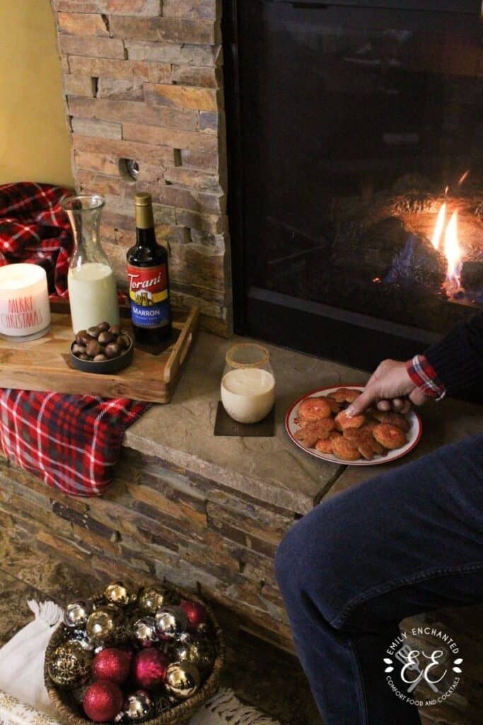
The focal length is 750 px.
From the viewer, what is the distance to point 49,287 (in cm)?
178

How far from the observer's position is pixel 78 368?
1435 millimetres

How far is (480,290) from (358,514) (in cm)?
59

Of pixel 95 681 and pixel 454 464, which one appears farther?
pixel 95 681

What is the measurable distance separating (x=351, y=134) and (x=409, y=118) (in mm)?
112

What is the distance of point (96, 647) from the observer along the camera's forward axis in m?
1.32

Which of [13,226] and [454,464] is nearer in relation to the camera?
[454,464]

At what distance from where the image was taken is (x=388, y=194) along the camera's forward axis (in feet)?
4.57

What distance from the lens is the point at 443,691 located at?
129 centimetres

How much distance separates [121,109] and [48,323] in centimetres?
47

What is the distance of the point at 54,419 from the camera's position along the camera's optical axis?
1.43m

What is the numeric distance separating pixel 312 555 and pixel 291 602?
0.09 metres

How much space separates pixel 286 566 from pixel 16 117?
4.66 ft

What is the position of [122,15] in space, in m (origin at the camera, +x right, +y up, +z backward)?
(-0.23, 0.67, -1.43)

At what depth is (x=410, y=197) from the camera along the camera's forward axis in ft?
4.51

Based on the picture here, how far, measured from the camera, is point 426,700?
131cm

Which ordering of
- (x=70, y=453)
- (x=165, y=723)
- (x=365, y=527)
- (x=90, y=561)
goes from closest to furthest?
(x=365, y=527)
(x=165, y=723)
(x=70, y=453)
(x=90, y=561)

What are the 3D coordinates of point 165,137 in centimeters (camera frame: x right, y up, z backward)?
(-15, 45, -151)

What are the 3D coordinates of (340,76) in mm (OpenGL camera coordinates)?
(176, 507, -1326)

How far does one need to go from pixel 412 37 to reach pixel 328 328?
0.58 m

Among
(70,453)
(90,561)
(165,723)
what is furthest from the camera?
(90,561)

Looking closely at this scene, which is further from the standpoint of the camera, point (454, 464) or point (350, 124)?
point (350, 124)

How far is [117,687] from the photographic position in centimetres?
125
